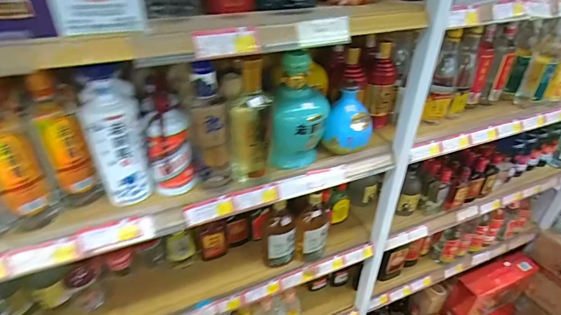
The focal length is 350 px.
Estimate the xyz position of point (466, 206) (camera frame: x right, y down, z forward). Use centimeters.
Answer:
(56.5, 14.8, 105.6)

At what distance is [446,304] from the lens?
1.436m

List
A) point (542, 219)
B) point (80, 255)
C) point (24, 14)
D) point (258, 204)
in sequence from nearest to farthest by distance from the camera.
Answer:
point (24, 14)
point (80, 255)
point (258, 204)
point (542, 219)

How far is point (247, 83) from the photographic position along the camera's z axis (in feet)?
1.904

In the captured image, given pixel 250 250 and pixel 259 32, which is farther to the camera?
pixel 250 250

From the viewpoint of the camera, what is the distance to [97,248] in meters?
0.575

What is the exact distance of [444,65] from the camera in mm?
821

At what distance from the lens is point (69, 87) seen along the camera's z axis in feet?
1.853

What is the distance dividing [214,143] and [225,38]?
0.620ft

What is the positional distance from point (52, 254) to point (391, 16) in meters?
0.668

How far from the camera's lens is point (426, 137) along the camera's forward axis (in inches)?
32.64

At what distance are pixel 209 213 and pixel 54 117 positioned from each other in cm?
28.6

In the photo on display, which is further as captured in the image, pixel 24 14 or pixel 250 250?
pixel 250 250

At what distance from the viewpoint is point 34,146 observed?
524 millimetres

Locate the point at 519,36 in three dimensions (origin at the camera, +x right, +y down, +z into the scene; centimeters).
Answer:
(58.8, -29.7, 85.6)

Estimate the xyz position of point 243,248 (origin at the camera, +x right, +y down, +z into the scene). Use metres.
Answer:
(-0.097, 0.241, 0.923)

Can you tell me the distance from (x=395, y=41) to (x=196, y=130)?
0.480 metres

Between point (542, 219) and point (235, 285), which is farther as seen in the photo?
point (542, 219)

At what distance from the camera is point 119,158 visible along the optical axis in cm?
55.9

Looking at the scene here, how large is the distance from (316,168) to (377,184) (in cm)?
37.6

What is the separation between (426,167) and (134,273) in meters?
0.809

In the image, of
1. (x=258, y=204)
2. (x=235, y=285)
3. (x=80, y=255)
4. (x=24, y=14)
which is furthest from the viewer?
(x=235, y=285)

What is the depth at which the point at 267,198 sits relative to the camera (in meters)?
0.681
